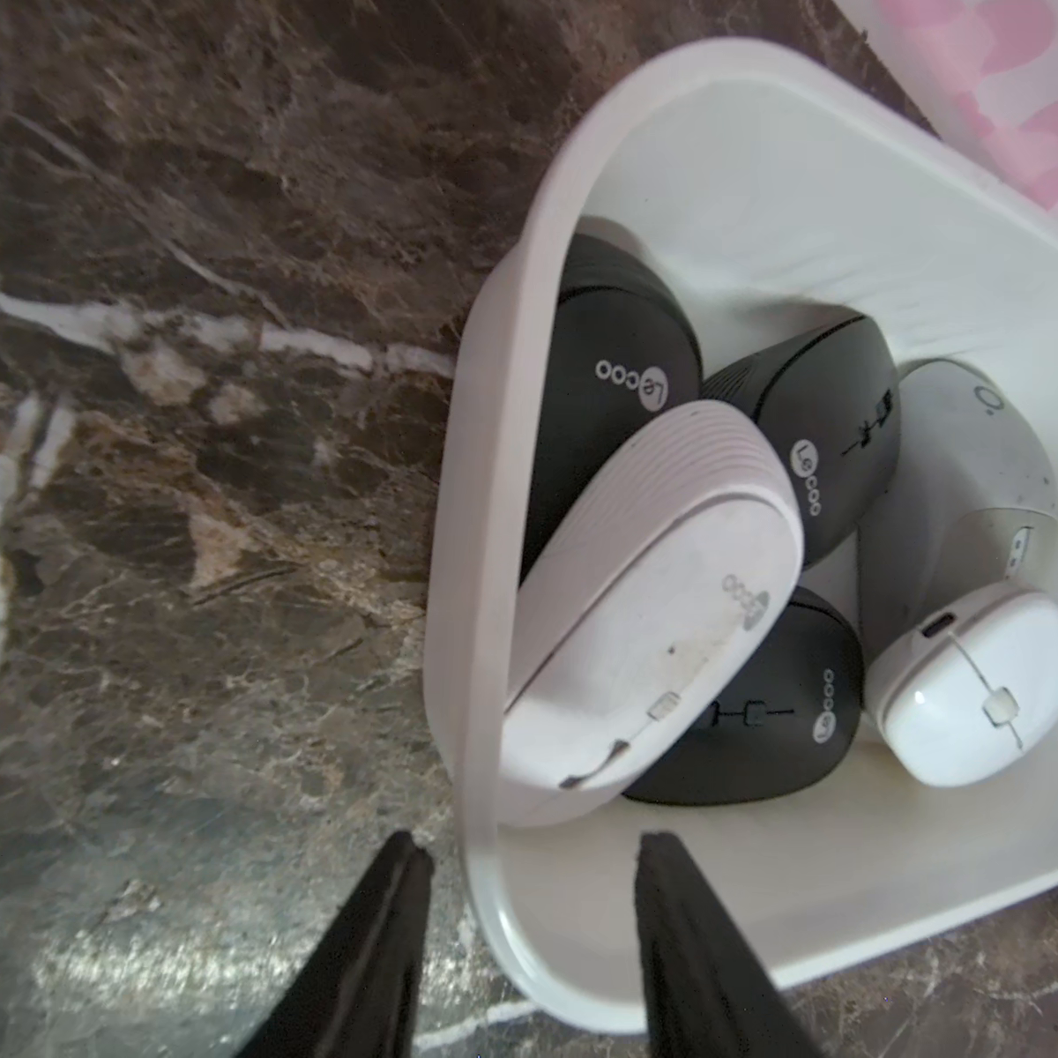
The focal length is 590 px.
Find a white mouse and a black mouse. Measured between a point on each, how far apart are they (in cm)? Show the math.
White mouse: pixel (972, 681), depth ≈ 15.4 cm
Black mouse: pixel (767, 740), depth ≈ 16.7 cm
Gap in the image plane ≈ 5.2 cm
Depth gap = 16.7 − 15.4 = 1.3 cm
Straight-line distance = √(gap in the image plane² + depth gap²) = √(5.2² + 1.3²) = 5.4 cm
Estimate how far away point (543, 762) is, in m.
0.120
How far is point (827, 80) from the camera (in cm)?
10.2
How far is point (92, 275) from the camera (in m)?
0.113
